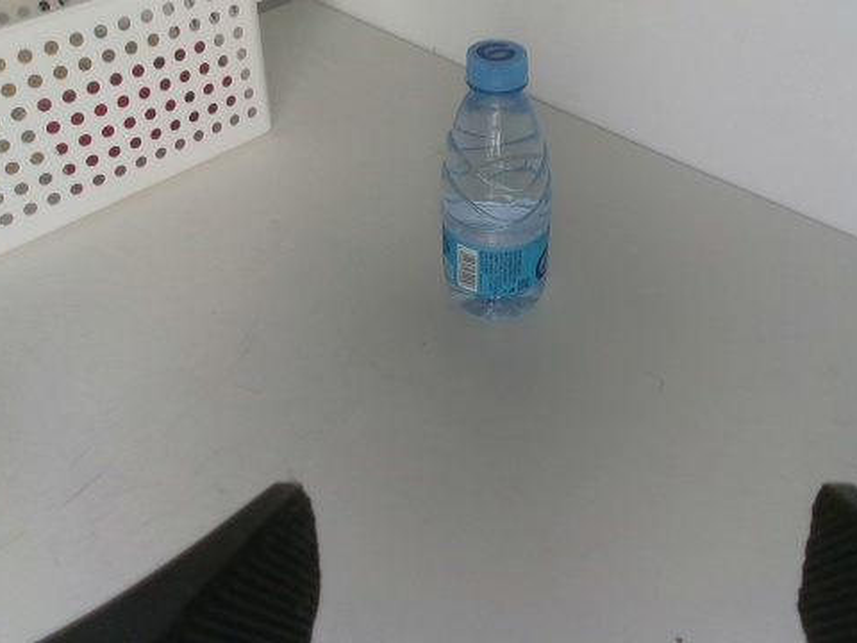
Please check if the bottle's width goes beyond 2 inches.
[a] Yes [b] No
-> [a] Yes
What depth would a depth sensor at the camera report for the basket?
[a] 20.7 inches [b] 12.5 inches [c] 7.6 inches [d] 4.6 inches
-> [a] 20.7 inches
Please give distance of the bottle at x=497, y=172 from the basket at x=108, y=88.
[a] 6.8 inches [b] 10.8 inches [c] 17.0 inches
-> [b] 10.8 inches
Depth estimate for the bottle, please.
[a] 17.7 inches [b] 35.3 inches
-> [a] 17.7 inches
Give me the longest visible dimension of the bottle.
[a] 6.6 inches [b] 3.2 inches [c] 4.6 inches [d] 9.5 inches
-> [a] 6.6 inches
